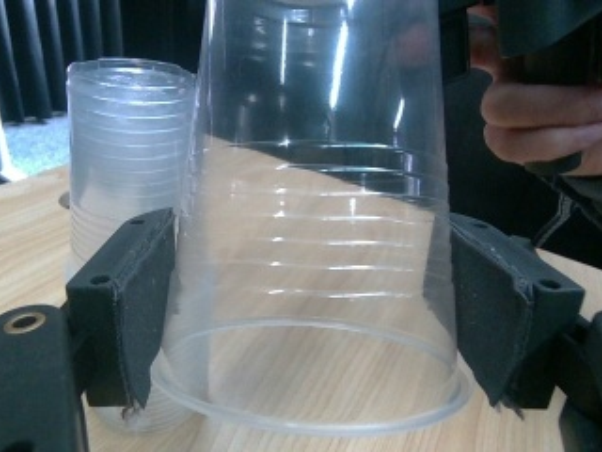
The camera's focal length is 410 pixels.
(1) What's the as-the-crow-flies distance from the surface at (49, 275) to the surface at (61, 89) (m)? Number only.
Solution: 2.209
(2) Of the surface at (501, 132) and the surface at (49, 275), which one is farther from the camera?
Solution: surface at (49, 275)
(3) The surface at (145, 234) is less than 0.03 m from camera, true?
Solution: No.
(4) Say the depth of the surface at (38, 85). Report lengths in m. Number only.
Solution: 1.942
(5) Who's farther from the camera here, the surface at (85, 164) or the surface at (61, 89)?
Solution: surface at (61, 89)
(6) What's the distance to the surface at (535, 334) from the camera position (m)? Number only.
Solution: 0.070
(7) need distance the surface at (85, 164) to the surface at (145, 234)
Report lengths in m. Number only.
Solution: 0.085
